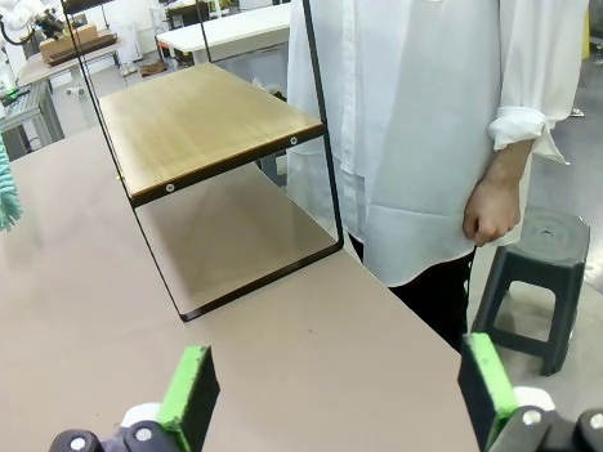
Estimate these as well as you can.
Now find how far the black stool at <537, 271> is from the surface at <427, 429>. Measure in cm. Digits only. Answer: 94.7
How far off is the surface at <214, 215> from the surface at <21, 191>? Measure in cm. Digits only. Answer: 50.6
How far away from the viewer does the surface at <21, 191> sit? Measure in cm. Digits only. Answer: 85.0
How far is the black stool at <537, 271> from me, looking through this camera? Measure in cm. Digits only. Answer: 112.6
